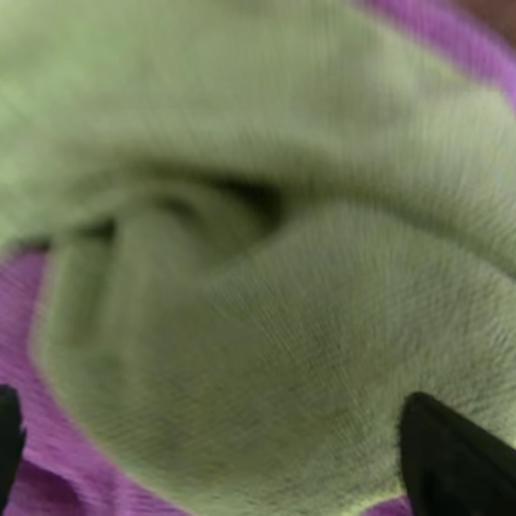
Distance from the claw tips to the purple cloth at pixel (72, 485) is estimated at 3 inches.
From the end effector fingertips to the green cloth at pixel (168, 126) it is 4 inches.
